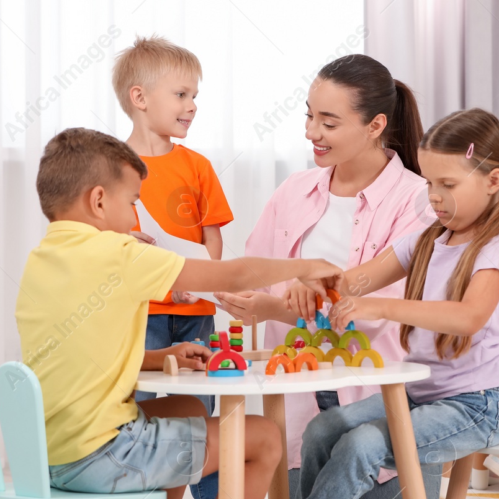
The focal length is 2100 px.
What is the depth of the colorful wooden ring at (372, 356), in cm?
412.9
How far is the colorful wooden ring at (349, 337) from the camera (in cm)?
425.6
